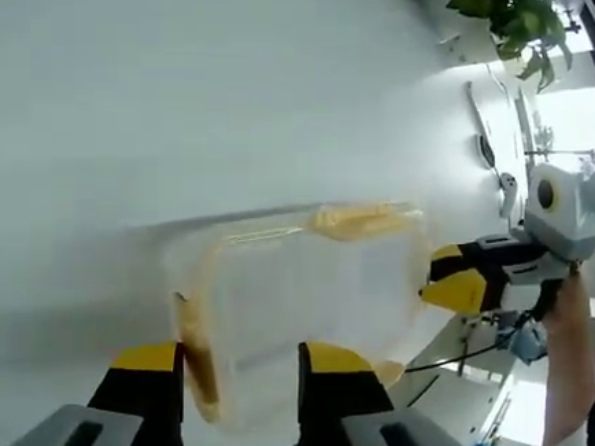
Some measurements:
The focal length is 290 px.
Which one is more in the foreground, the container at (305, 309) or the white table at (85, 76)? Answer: The white table
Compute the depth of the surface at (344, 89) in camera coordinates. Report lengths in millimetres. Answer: 251 millimetres
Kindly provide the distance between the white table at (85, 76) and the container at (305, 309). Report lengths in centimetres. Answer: 23.1 centimetres
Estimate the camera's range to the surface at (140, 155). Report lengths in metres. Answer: 0.151 metres
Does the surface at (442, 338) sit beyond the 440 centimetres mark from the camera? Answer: Nope
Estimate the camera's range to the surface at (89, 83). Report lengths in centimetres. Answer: 12.6 centimetres
